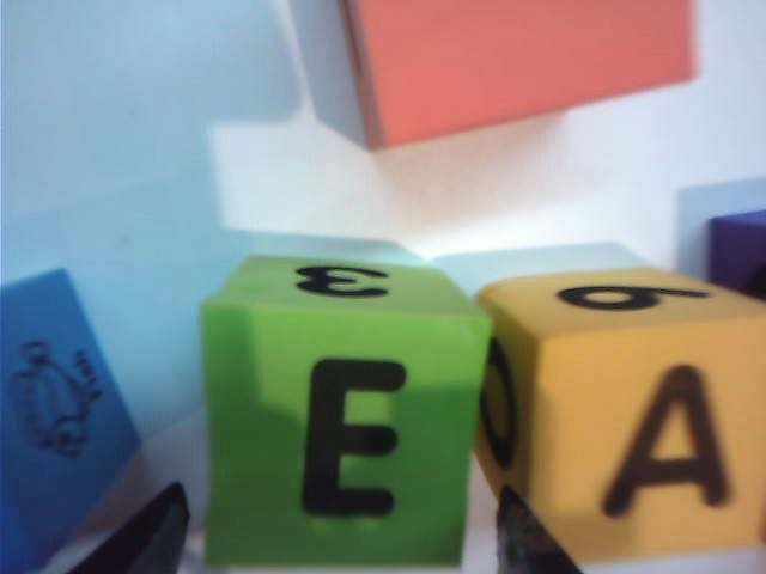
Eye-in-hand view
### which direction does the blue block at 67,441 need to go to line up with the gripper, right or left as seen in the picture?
Right.

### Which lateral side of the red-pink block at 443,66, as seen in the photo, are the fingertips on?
Left.

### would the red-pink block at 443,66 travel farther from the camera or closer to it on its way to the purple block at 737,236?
Farther.

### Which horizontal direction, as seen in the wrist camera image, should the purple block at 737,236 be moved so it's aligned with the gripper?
Left.

